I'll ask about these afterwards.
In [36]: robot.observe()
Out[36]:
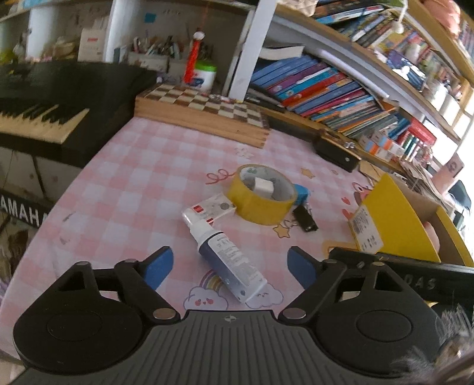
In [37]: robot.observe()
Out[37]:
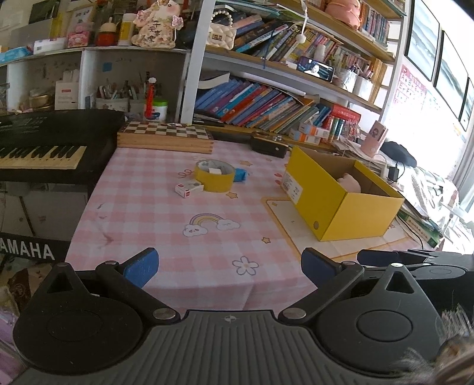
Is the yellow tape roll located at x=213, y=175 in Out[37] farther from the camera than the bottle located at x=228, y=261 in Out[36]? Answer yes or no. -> yes
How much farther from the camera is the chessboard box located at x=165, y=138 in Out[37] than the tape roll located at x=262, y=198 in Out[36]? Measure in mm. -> 323 mm
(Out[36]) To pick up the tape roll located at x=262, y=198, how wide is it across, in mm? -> approximately 86 mm
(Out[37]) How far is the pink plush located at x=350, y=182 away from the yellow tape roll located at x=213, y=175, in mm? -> approximately 359 mm
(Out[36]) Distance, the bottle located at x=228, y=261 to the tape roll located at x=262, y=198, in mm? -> approximately 99 mm
